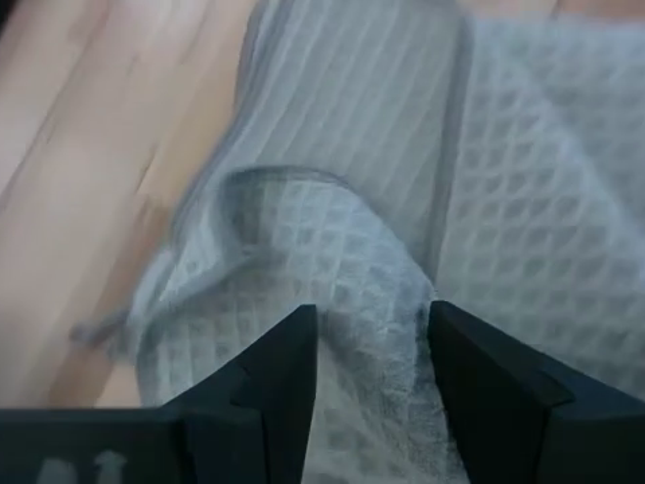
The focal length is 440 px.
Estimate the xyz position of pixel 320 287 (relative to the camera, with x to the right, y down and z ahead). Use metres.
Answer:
(-0.001, 0.013, 0.130)

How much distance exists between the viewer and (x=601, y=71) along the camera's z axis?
13.1cm

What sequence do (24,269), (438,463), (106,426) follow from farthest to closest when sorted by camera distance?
(24,269) → (438,463) → (106,426)

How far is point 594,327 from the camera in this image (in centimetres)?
10.8

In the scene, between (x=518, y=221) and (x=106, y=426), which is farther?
(x=518, y=221)

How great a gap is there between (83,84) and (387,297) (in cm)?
21.3

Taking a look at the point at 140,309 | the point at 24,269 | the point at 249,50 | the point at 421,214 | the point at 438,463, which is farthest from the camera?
the point at 24,269

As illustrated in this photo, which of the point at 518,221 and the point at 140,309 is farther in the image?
the point at 140,309

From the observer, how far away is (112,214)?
199 mm

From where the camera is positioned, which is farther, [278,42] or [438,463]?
[278,42]

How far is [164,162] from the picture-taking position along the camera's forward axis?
7.69 inches

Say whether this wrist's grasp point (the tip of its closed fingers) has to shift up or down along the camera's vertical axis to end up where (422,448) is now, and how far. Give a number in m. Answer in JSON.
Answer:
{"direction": "down", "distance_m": 0.034}

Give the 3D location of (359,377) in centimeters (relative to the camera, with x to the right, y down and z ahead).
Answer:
(1.0, 3.6, 11.7)

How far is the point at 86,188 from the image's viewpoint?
212mm

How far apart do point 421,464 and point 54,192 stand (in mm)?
211

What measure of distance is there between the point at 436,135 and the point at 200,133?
102 millimetres

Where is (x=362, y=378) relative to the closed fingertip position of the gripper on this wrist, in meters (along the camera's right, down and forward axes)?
(-0.002, 0.016, 0.007)

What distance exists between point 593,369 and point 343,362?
6.3 cm

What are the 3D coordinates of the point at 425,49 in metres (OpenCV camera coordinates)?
(0.037, -0.070, 0.157)

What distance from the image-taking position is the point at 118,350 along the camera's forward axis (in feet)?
0.576

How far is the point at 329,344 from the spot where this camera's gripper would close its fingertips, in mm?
19

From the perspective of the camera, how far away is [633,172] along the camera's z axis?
0.121 metres

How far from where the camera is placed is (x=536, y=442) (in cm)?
5.9

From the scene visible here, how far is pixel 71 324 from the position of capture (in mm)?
190

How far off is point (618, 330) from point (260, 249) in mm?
105

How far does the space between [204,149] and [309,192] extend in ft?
0.208

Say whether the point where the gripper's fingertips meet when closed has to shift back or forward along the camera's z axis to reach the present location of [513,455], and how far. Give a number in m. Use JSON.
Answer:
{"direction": "back", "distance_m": 0.044}
